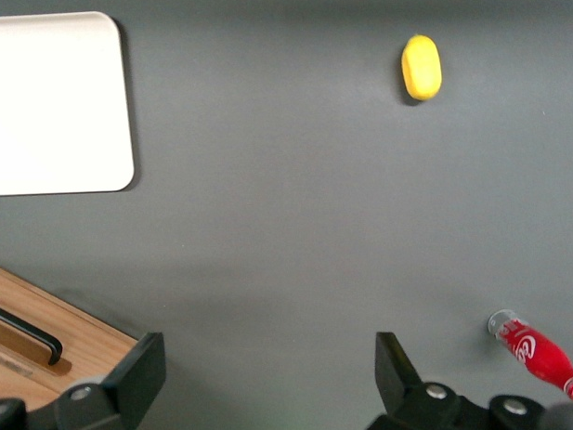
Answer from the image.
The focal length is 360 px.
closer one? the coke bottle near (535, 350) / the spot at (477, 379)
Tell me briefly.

The coke bottle near (535, 350), it seems.

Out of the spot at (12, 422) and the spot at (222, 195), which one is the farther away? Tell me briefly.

The spot at (222, 195) is further.

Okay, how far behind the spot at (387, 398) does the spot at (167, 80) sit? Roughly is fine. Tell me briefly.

0.42 m farther.

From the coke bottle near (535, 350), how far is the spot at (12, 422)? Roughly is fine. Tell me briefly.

They're about 0.57 m apart.

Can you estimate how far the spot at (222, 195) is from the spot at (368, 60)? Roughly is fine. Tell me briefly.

Approximately 0.30 m.

